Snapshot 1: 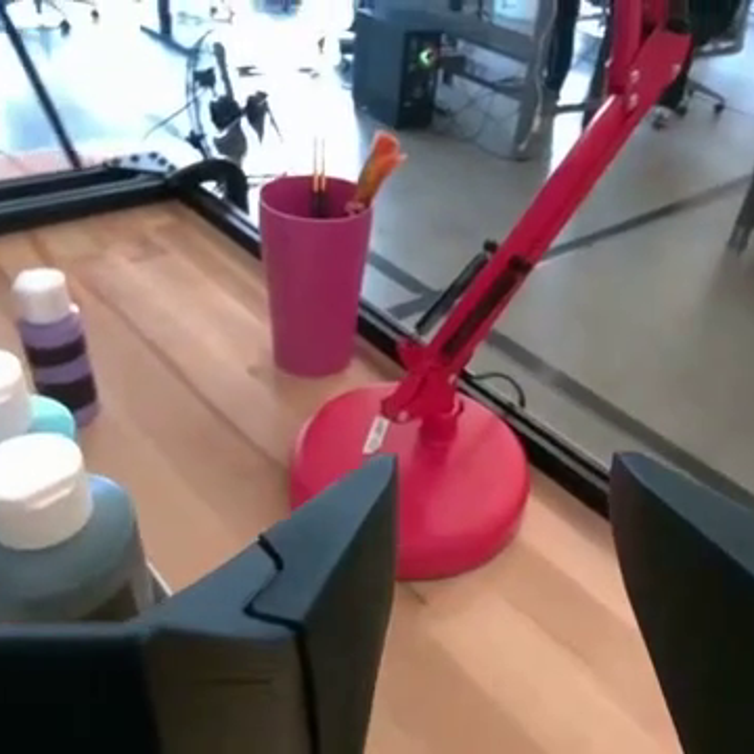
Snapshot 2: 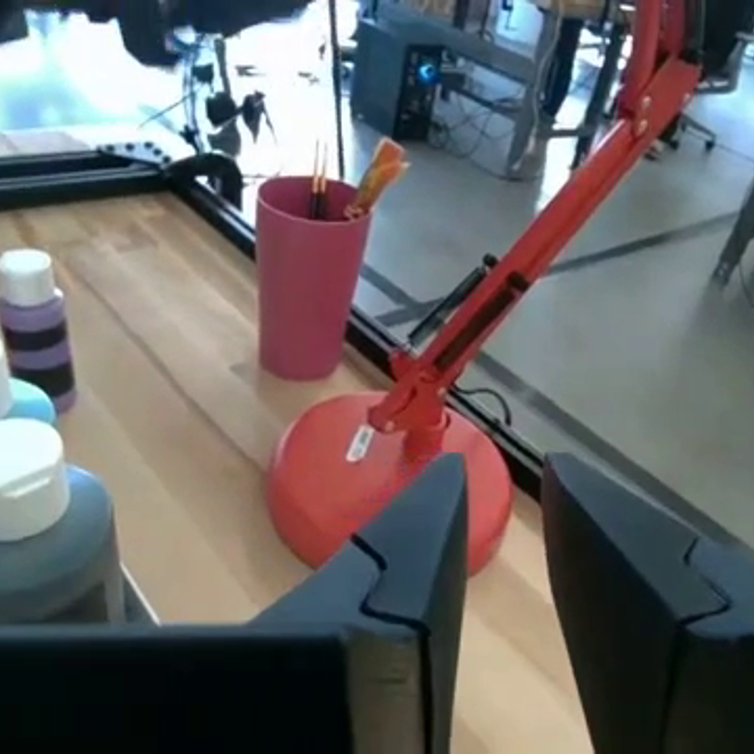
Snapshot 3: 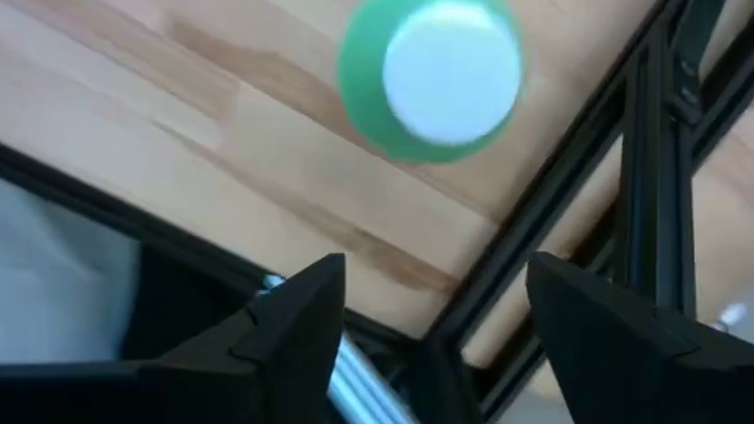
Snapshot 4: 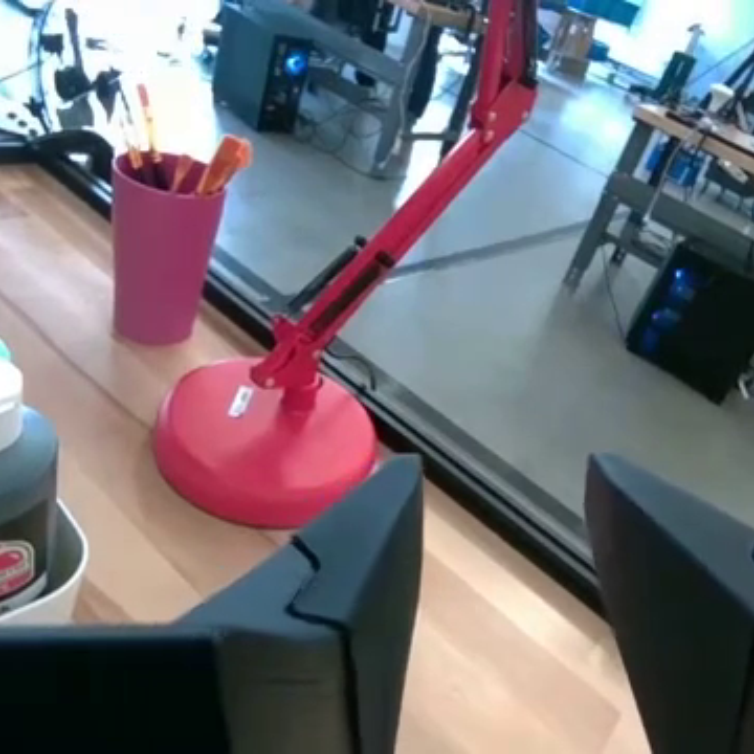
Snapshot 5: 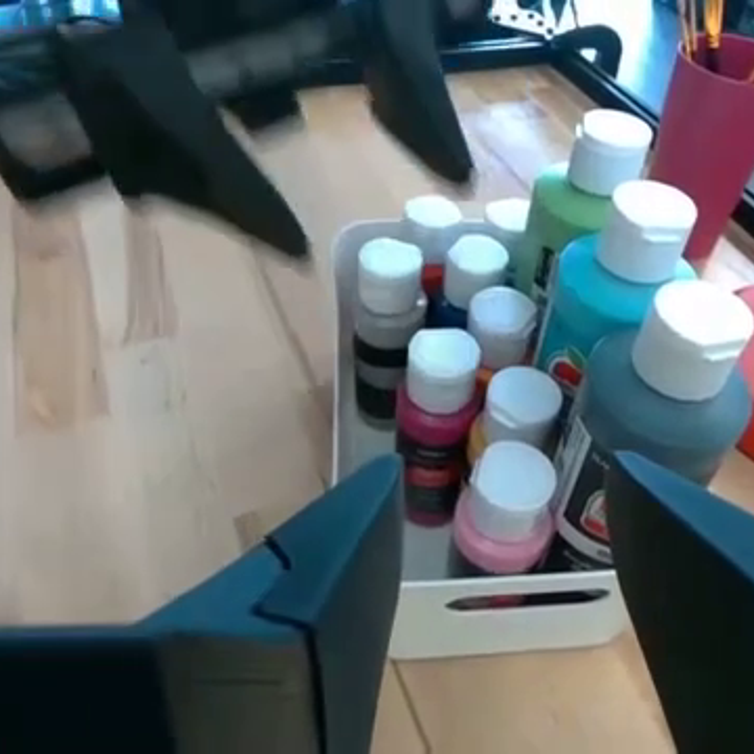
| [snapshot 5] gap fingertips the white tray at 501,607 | 14 centimeters. |
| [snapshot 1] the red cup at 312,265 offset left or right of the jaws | Left: 11 centimeters. |
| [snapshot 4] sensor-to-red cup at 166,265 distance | 49 centimeters. |
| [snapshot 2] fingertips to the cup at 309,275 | 36 centimeters. |
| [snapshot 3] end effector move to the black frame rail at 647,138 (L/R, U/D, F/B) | Right: 10 centimeters / up: 1 centimeter / forward: 9 centimeters. |
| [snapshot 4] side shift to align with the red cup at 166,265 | Left: 22 centimeters. |
